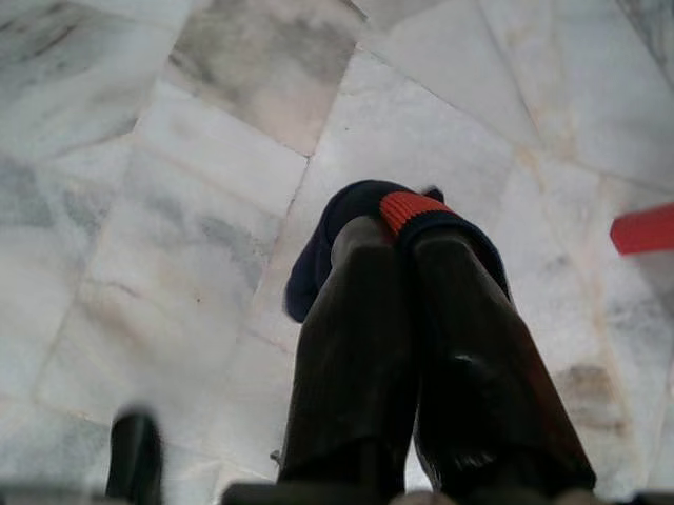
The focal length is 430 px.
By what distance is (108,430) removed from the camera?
0.635m

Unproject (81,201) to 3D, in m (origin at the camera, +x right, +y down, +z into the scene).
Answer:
(-0.424, -0.077, 0.695)

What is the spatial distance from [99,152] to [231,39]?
29.9 cm

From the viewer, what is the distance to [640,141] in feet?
2.356

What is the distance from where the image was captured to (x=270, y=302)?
663 millimetres

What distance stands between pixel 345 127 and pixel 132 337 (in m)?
0.481

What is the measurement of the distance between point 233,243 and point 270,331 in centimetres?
15.3

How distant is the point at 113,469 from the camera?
66.4 cm

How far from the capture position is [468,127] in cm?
71.5

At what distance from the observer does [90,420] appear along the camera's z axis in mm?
637

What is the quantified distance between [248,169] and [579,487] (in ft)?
2.237

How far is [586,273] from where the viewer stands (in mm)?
681

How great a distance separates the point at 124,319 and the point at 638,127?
0.907 metres

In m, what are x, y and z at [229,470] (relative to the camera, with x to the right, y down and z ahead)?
(-0.163, 0.331, 0.626)

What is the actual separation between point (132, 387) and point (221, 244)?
25.6cm

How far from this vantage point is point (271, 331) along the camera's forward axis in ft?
2.152

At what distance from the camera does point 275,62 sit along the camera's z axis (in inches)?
29.01

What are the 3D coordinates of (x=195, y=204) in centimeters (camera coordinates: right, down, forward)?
(-23.4, -7.1, 69.1)
